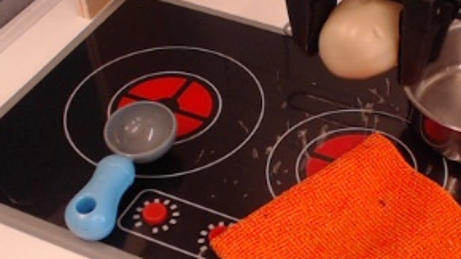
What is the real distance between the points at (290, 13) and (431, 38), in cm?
7.1
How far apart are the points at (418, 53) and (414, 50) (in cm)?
0.3
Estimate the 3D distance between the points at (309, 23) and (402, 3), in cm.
4.9
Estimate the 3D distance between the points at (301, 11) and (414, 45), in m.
0.057
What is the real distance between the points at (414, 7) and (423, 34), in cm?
1.3
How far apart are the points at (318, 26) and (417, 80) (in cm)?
5.8
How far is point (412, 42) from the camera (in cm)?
42.4
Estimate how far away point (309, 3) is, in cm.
44.3
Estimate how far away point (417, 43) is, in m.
0.424
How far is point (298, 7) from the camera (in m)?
0.444
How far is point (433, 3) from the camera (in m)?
0.407
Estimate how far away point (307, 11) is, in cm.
44.4
